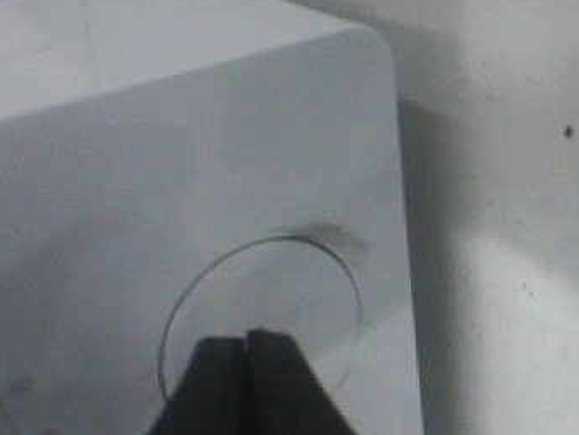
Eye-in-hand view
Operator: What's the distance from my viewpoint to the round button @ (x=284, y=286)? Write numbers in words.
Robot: one hundred thirty-four millimetres
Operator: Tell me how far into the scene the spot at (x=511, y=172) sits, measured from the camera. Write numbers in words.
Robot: one hundred forty-two millimetres
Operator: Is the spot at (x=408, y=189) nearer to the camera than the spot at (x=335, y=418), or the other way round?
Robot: the spot at (x=335, y=418)
